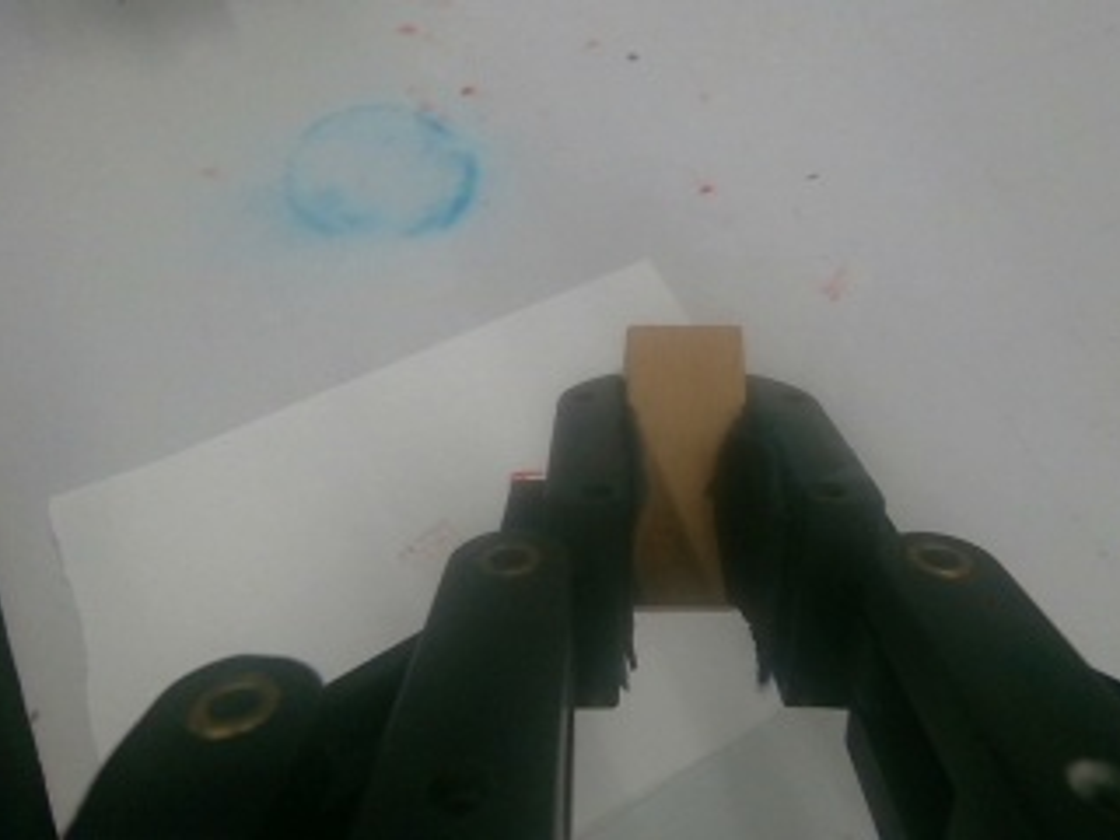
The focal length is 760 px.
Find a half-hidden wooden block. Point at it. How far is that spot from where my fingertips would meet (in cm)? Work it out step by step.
Where the fingertips would meet: at (677, 478), depth ≈ 11.2 cm
Half-hidden wooden block: at (684, 400), depth ≈ 10.8 cm
Ahead = object depth − fingertip depth = 10.8 − 11.2 = -0.4 cm
Right of the fingertips ≈ 0.1 cm
Down from the fingertips ≈ -1.1 cm
Total distance = √(ahead² + right² + down²) = √((-0.4)² + 0.1² + (-1.1)²) = 1.2 cm
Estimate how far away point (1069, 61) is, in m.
0.241
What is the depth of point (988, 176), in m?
0.217
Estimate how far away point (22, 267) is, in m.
0.176
